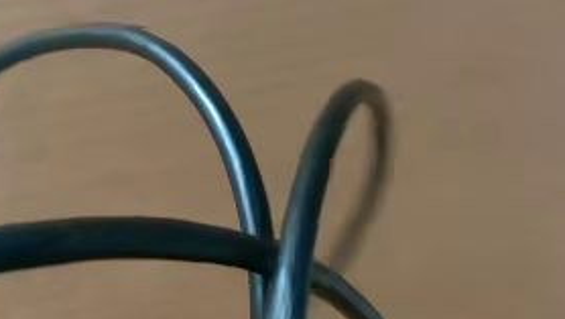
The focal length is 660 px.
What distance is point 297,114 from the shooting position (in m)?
0.249

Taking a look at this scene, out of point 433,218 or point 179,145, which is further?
point 433,218

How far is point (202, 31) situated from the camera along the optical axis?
231 millimetres

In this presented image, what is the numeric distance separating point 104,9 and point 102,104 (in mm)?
34

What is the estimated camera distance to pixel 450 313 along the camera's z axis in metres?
0.300

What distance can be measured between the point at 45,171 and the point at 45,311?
62 millimetres

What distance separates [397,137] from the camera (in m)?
0.260

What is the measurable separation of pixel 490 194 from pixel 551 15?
76 millimetres

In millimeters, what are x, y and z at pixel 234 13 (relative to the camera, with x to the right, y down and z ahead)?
(-17, -51, 230)

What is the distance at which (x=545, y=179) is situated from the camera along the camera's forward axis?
0.913 ft

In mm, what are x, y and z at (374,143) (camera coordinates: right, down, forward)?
(36, -7, 259)

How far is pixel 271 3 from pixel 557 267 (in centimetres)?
17.7

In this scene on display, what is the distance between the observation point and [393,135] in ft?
0.849

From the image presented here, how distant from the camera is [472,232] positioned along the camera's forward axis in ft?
0.931

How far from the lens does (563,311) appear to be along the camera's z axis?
31.0 centimetres

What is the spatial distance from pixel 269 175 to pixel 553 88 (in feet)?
0.385

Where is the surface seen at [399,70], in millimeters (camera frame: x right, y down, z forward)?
(44, -34, 248)

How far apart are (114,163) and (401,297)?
13.7cm

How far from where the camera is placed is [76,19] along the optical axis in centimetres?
22.2
